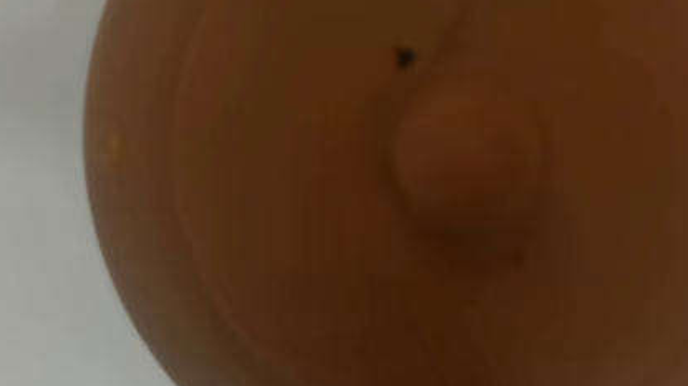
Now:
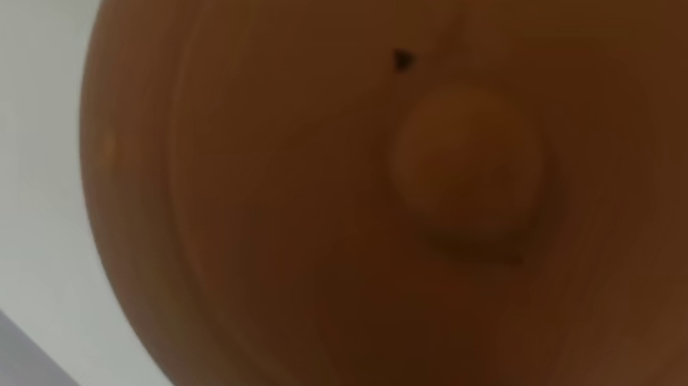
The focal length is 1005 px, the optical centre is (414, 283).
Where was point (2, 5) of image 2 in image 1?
out of view
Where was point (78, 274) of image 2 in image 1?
out of view
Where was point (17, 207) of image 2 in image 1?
out of view
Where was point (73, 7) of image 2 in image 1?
out of view
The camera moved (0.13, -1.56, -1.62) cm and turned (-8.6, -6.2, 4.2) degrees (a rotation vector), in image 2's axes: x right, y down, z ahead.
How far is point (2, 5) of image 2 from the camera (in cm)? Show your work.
In image 1: out of view, so can't triangulate
Estimated depth ≈ 23.2 cm
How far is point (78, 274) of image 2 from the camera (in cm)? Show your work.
In image 1: out of view, so can't triangulate
Estimated depth ≈ 28.0 cm
